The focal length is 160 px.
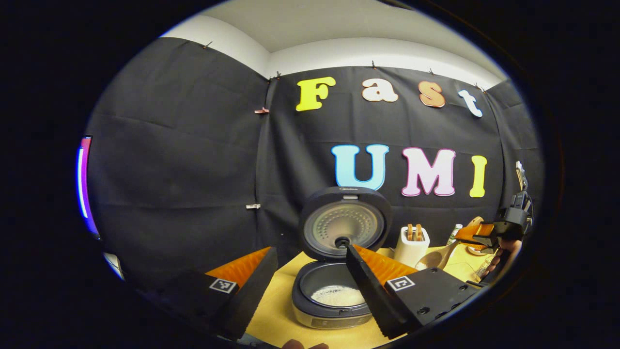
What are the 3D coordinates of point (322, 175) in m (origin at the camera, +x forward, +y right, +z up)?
(0.946, 0.076, 0.013)

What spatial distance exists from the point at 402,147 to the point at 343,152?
1.187 ft

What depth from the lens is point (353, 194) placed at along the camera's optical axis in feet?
1.068

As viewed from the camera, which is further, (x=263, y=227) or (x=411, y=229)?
(x=263, y=227)

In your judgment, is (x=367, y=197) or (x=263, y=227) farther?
(x=263, y=227)

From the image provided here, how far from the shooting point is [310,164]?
0.967m

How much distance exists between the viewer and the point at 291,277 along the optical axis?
474mm

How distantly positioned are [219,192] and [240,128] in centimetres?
47.0

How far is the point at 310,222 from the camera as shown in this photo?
371mm

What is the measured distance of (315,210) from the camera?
35.0 centimetres

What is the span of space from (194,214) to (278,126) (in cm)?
82.7

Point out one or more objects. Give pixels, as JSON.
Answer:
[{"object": "rice cooker", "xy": [334, 310]}]

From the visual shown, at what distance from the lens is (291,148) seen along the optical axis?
98.8 centimetres

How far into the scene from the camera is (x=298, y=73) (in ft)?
3.310

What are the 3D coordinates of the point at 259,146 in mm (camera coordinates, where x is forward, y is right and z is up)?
(1035, -357, 248)

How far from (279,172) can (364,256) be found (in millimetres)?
952

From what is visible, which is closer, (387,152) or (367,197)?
(367,197)

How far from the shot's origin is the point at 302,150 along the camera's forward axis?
98.1 cm
